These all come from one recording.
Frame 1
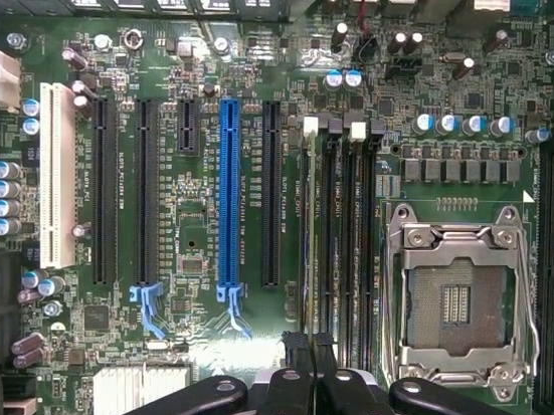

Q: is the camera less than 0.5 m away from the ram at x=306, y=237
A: yes
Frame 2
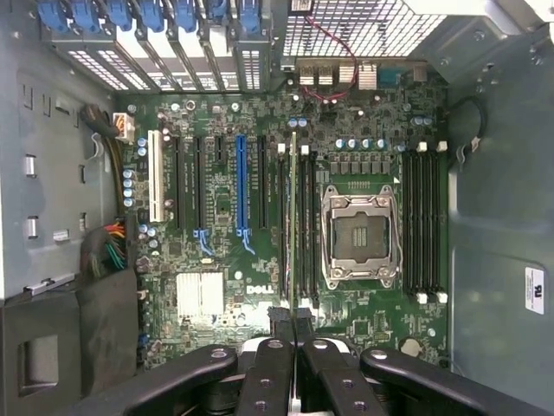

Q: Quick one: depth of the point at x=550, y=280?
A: approx. 0.218 m
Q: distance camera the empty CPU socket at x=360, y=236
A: approx. 0.338 m
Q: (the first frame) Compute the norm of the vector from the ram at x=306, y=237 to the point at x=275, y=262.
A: approx. 0.019 m
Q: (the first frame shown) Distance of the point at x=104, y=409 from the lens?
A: approx. 0.188 m
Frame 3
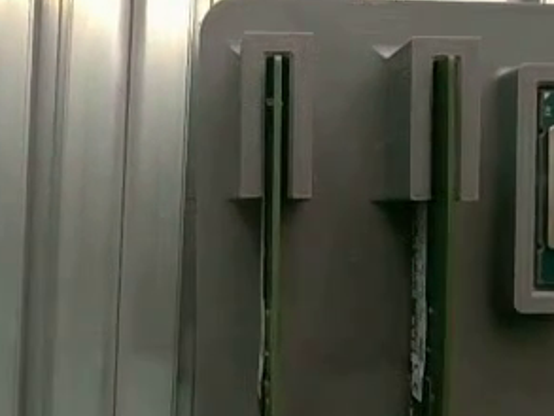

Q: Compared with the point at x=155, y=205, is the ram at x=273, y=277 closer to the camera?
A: yes
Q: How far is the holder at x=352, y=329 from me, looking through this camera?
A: approx. 0.183 m
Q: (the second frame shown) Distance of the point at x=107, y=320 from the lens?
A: approx. 0.254 m
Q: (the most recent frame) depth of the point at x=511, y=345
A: approx. 0.187 m
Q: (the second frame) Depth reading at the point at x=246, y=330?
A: approx. 0.339 m
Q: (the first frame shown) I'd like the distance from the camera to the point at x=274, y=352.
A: approx. 0.199 m
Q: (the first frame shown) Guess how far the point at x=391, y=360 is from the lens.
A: approx. 0.197 m
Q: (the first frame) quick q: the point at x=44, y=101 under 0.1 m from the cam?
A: no
